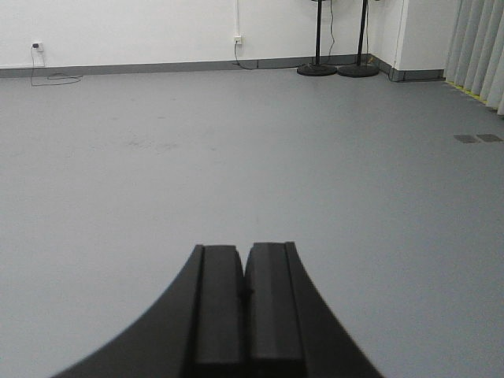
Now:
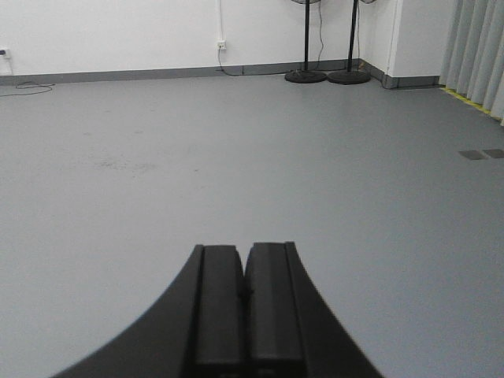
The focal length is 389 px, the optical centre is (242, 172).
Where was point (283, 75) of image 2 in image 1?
[296, 69]
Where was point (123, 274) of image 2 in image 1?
[151, 227]
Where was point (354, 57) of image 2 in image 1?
[364, 52]
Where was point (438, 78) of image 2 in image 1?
[442, 71]
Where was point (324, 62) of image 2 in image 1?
[335, 57]
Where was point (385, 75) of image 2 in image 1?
[392, 68]
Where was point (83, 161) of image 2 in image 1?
[113, 141]
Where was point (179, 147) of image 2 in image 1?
[198, 130]
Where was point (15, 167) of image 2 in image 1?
[53, 145]
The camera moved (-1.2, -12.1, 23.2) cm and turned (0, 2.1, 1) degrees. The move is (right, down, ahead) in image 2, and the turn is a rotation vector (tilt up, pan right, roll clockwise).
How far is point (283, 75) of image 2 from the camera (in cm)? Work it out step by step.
Match in image 1: (296, 69)
Lens distortion: small
With the camera's turn undone = (296, 69) rotated by (0, -2.1, -1) degrees = (280, 69)
Parallax in y = 69 - 75 = -6 px, too small to triangulate
Estimated depth: about 369.6 cm
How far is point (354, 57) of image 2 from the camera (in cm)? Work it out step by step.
Match in image 1: (364, 52)
Lens distortion: small
With the camera's turn undone = (364, 52) rotated by (0, -2.1, -1) degrees = (346, 51)
Parallax in x = 346 - 354 = -8 px, too small to triangulate
Estimated depth: about 374.9 cm
